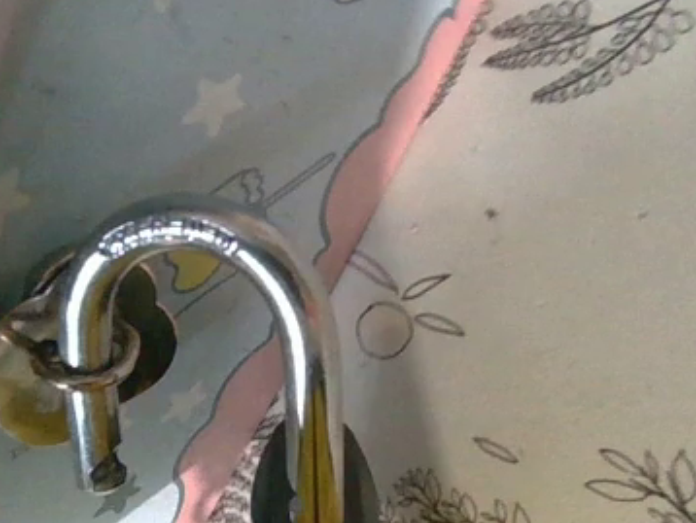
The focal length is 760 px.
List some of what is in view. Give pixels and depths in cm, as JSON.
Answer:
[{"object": "padlock", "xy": [302, 387], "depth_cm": 7.4}]

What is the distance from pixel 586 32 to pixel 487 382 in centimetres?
4.3

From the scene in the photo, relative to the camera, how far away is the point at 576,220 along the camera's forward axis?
0.295ft

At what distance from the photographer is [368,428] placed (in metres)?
0.10

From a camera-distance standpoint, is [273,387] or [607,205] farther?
[273,387]

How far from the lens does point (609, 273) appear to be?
0.09 metres

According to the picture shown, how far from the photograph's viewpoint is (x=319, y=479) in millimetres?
75

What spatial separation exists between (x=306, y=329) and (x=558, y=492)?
0.128 ft

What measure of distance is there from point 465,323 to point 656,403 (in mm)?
24

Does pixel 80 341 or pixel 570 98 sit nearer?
pixel 80 341

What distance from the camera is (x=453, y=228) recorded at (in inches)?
3.87

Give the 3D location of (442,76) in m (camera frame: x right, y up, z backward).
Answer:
(0.012, 0.024, -0.100)

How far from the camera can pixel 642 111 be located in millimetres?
86

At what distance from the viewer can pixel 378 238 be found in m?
0.10

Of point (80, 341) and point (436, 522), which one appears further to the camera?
point (436, 522)

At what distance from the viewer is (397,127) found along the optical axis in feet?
0.33

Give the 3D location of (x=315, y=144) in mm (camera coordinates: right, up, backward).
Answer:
(-4, 14, -89)

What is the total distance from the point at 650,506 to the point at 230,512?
5.9cm
